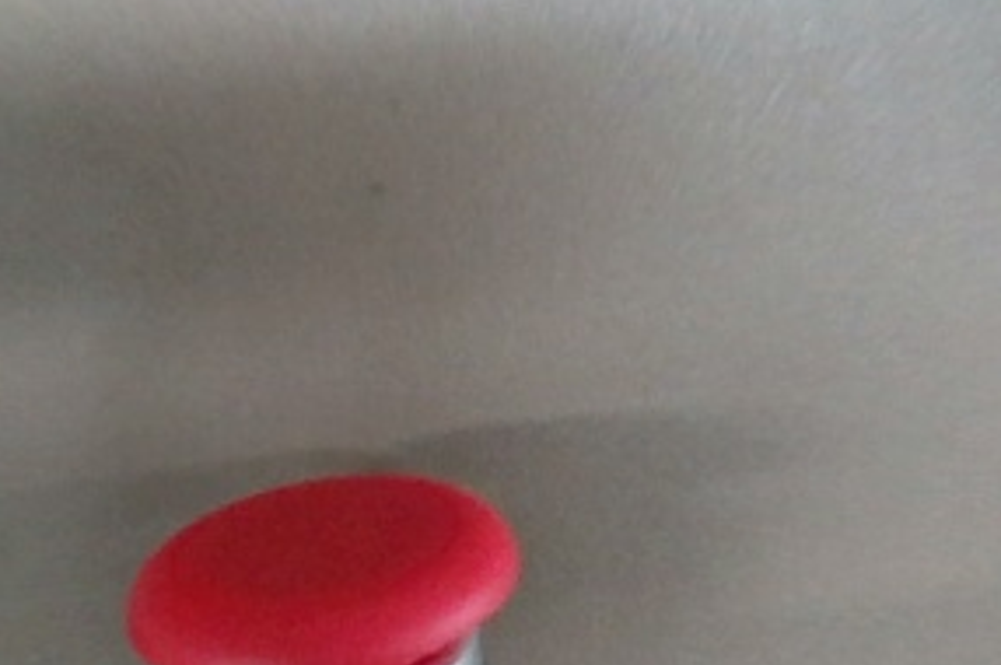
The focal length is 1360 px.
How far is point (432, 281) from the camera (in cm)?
16.6
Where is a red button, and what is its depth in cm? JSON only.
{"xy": [320, 596], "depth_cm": 13.4}
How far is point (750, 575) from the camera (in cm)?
17.8
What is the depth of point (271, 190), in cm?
16.2
